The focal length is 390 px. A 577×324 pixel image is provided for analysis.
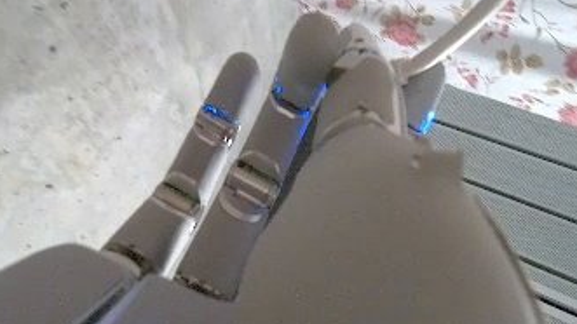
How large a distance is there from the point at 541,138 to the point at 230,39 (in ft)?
4.058

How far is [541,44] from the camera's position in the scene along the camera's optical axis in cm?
65.5

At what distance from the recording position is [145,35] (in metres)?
0.696

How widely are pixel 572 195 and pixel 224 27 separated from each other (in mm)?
1298

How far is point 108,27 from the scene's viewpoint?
618 millimetres

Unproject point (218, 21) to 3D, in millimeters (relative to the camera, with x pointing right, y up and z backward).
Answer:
(-153, 275, -879)

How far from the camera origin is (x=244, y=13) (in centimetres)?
96.4

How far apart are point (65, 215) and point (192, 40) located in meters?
0.399

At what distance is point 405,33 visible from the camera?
77.1 centimetres

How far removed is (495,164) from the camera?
1.482 m

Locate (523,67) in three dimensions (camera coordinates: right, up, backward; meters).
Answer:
(0.390, 0.141, -0.684)

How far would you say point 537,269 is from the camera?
1.294 m

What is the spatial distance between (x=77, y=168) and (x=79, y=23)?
0.680 feet

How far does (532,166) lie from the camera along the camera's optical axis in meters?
1.462

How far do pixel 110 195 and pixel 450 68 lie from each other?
0.683 meters

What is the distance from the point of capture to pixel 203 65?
34.41 inches

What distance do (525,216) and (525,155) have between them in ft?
0.750

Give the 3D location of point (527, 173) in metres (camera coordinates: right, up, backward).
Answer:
(0.868, -0.047, -1.451)
